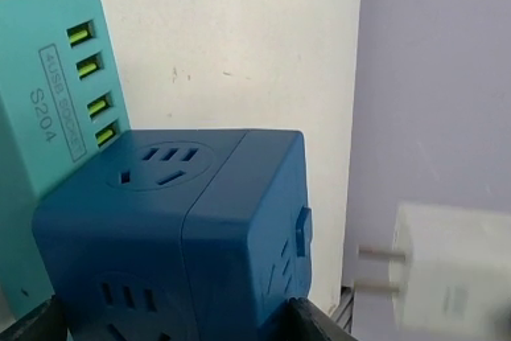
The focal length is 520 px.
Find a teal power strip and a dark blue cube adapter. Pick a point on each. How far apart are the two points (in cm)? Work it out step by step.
Teal power strip: at (11, 72), depth ≈ 12.5 cm
Dark blue cube adapter: at (173, 241), depth ≈ 11.5 cm
Offset in the image plane ≈ 5.8 cm
Depth offset = 12.5 - 11.5 = 1.0 cm
Distance = sqrt(offset in the image plane^2 + depth offset^2) = sqrt(5.8^2 + 1.0^2) = 5.9 cm
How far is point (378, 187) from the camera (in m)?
0.719
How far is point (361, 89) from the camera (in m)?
0.706
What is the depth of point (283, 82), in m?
0.403
